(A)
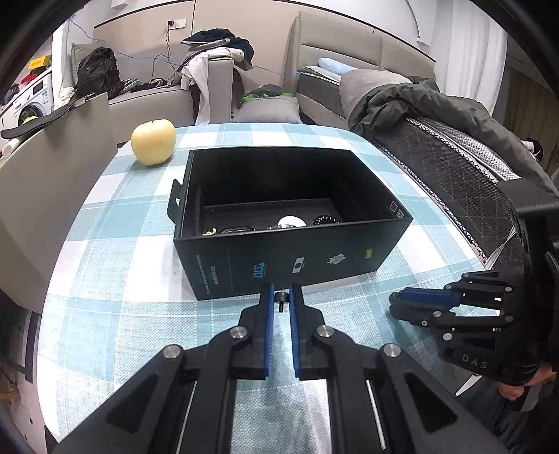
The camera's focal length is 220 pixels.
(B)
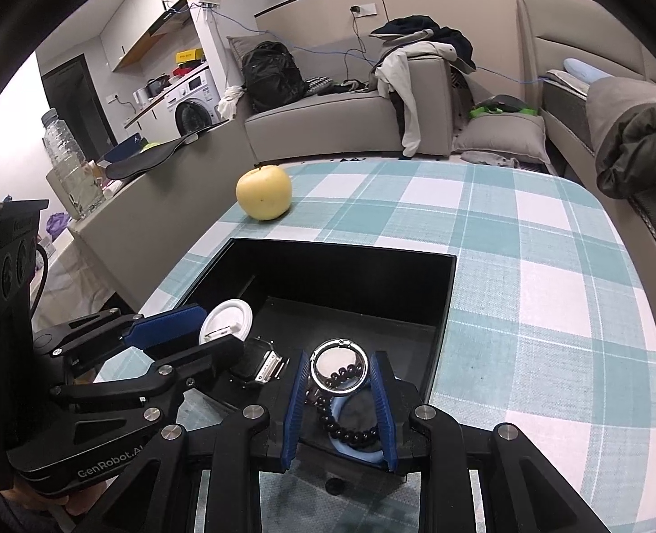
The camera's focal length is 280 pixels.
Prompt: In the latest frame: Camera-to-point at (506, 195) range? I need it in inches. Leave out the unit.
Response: 11.6

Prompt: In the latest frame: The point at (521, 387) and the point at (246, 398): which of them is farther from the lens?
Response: point at (246, 398)

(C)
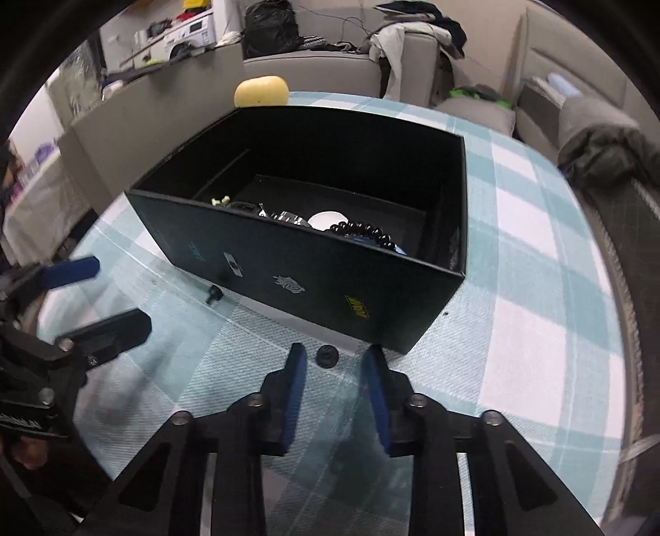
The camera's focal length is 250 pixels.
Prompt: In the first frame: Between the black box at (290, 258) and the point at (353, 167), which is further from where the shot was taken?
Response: point at (353, 167)

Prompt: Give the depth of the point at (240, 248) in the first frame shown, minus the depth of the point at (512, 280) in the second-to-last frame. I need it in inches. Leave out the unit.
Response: -3.1

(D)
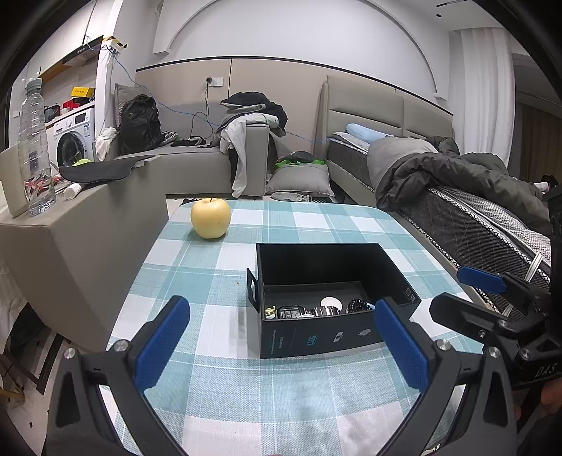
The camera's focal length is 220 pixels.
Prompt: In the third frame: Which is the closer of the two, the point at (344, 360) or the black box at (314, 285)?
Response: black box at (314, 285)

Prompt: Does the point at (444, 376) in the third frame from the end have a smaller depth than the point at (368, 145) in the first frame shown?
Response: yes

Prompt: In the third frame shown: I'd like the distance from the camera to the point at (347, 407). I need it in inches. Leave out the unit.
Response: 4.5

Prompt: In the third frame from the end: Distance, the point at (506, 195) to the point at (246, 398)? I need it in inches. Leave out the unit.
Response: 14.4

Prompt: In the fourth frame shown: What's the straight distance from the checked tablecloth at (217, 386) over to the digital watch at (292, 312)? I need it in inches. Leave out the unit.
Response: 4.8

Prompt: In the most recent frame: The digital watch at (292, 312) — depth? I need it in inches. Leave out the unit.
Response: 9.6

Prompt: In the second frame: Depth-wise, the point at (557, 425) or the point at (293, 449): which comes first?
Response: point at (293, 449)

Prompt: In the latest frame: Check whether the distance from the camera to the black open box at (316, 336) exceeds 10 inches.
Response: no

